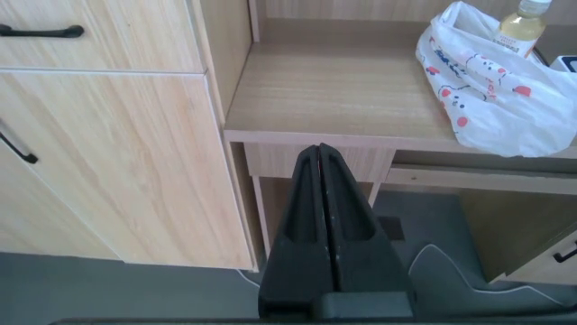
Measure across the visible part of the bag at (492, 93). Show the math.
Actual size ≈ 15.6 cm
Opposite edges: (461, 142), (518, 56)
Apparent size = sqrt((518 - 461)^2 + (142 - 56)^2) = 103 px
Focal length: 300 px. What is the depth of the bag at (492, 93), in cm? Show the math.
Depth = focal length * actual size / apparent size = 300 * 15.6 / 103 = 45.4 cm
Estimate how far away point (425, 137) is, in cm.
49.8
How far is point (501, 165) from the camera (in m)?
0.564
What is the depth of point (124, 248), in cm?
89.4
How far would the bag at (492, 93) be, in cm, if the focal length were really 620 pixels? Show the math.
Depth = focal length * actual size / apparent size = 620 * 15.6 / 103 = 93.9 cm
